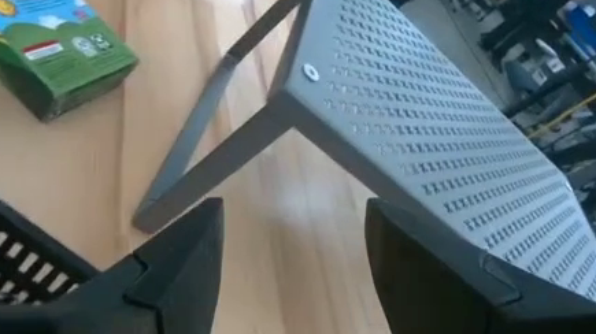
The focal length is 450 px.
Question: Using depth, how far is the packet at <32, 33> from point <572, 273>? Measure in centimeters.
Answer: 35.9 cm

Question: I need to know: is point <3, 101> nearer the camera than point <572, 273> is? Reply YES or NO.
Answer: YES

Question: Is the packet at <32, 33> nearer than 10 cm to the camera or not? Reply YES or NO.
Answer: NO

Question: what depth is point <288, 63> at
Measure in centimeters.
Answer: 19.3 cm

